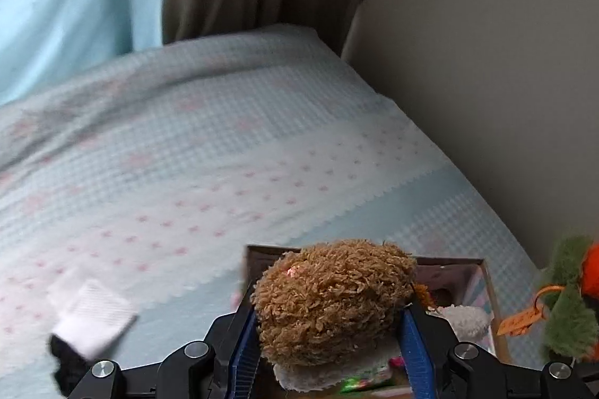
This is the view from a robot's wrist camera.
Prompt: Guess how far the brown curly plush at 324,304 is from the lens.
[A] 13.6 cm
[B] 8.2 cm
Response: [B] 8.2 cm

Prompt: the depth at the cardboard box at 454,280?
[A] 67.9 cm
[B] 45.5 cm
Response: [B] 45.5 cm

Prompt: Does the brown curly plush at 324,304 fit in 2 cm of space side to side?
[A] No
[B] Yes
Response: [A] No

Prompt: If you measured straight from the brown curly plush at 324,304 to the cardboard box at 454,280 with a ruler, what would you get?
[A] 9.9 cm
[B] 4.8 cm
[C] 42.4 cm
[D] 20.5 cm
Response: [C] 42.4 cm

